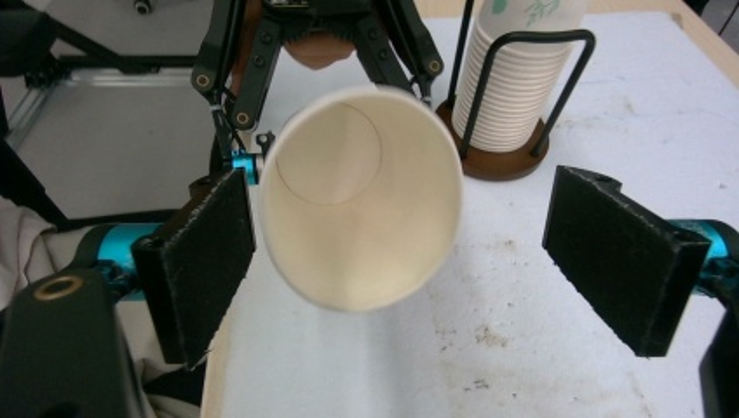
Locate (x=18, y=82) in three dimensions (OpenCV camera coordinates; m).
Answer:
(-1.280, -0.458, 1.374)

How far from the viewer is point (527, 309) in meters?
0.264

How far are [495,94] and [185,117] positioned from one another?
48.50 inches

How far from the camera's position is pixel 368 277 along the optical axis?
0.458ft

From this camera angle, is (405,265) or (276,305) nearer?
(405,265)

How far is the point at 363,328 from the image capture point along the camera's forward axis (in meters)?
0.257

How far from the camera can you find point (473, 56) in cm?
28.1

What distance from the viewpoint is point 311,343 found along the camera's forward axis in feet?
0.825

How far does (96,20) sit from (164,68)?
600mm

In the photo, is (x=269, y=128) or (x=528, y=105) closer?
(x=528, y=105)

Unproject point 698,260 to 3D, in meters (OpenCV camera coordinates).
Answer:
(0.054, 0.009, 0.061)

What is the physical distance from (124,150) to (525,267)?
1.284m

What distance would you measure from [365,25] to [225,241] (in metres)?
0.128

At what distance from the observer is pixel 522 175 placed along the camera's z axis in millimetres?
325

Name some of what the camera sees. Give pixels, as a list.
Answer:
- wire cup holder (523, 86)

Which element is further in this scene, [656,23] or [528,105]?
[656,23]

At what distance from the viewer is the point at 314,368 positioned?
24.3cm

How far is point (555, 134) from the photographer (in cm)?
35.8
